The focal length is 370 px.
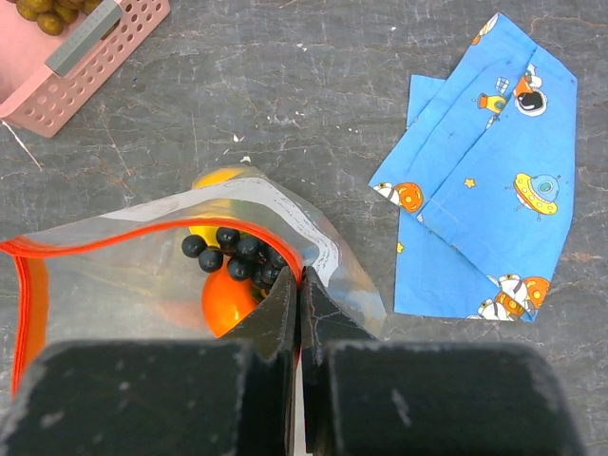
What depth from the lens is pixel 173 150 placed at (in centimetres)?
39.0

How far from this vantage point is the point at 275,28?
41.1 centimetres

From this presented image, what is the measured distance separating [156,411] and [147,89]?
1.403ft

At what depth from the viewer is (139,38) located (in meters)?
0.385

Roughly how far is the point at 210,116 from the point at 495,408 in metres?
0.407

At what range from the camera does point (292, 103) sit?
40.5 centimetres

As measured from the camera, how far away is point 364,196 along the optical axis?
40.2cm

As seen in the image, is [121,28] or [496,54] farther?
[496,54]

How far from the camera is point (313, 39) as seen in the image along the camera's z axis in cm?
41.4

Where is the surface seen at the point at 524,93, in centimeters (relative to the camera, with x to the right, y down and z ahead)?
(24.6, -15.1, 40.8)

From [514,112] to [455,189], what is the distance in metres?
0.106

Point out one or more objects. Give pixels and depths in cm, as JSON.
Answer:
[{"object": "orange fruit", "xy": [228, 302], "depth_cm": 29.1}, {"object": "basket", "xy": [85, 57], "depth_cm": 33.4}]

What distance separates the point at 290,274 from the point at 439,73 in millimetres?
382

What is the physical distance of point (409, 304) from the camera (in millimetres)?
394

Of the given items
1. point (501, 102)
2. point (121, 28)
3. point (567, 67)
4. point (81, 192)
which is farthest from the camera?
point (567, 67)

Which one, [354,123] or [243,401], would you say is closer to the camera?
[243,401]

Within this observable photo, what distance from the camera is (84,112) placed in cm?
38.6

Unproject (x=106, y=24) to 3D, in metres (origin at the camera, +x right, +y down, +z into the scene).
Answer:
(-0.169, -0.176, 0.316)
